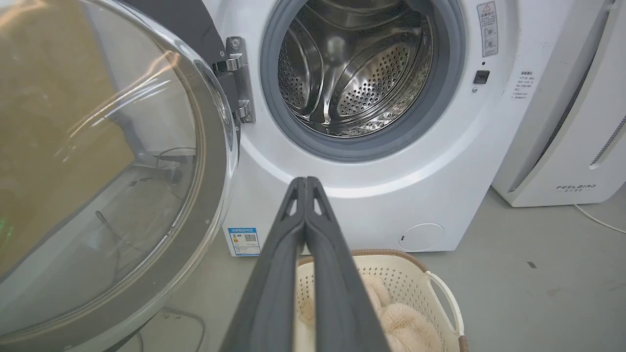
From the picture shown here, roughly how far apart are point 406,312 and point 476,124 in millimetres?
366

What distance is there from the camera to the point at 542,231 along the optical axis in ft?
2.33

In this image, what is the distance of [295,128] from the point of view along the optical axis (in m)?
0.45

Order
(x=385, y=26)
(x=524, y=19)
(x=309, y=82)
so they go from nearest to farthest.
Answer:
(x=524, y=19)
(x=385, y=26)
(x=309, y=82)

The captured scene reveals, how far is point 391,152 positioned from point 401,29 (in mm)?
376

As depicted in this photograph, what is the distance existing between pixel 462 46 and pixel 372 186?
0.29 meters

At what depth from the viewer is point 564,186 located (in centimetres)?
72.2

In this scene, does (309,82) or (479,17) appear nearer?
(479,17)

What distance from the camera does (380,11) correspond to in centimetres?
60.6

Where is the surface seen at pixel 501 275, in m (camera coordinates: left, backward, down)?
(-0.499, -0.599, 0.277)

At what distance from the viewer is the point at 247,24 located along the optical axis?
1.155 ft

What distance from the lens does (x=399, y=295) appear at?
1.659 ft

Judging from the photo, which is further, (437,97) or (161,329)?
(161,329)

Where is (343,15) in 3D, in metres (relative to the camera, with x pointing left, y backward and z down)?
(-0.088, -0.622, -0.409)

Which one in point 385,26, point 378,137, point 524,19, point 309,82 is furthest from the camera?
point 309,82

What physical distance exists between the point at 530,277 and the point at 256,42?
84.2 cm

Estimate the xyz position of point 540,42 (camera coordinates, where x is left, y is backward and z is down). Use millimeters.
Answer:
(-356, -345, -198)

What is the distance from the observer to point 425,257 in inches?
25.63

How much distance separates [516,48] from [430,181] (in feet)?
0.87

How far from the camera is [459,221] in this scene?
0.57 meters

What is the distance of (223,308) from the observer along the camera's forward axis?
554mm

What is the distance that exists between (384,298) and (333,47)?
67.2 cm

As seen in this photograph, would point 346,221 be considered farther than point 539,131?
No
